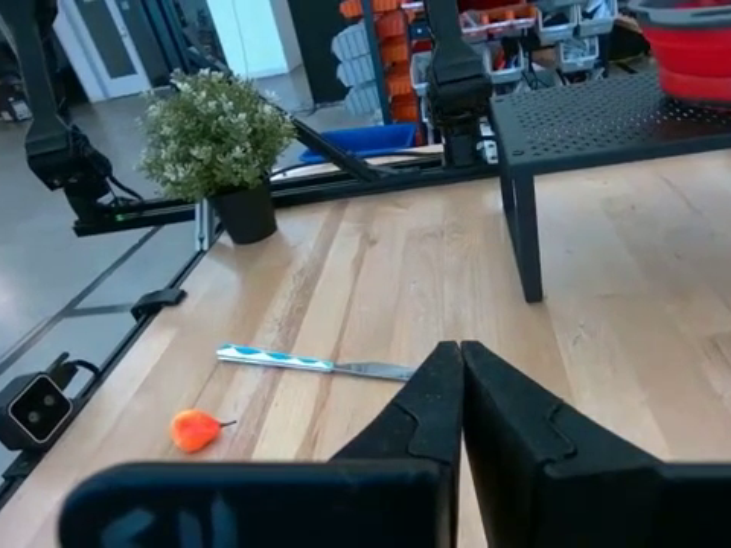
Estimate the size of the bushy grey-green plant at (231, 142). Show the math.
Real size ≈ 15.6 cm
Opposite edges: (143, 124), (280, 152)
Size in the image = √((280 - 143)² + (152 - 124)²) = 140 px
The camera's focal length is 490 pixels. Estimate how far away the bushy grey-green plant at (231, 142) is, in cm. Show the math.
Depth = focal length × real size / size in the image = 490 × 15.6 / 140 = 54.6 cm
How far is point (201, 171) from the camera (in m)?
0.554
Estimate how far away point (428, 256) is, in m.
0.555
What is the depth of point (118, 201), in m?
0.810
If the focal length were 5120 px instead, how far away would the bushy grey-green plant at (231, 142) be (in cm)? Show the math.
Depth = focal length × real size / size in the image = 5120 × 15.6 / 140 = 570.5 cm
